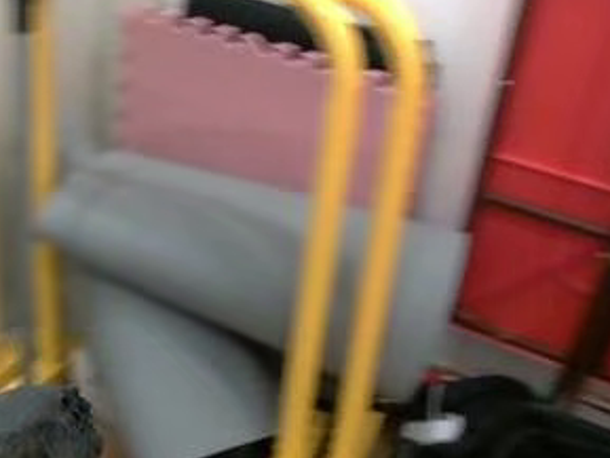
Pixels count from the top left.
foreground pick, the surface at (49,450) vs the surface at (45,165): the surface at (49,450)
the surface at (351,313) z-depth: 1.17 meters
the surface at (395,108) depth estimate: 1.02 meters
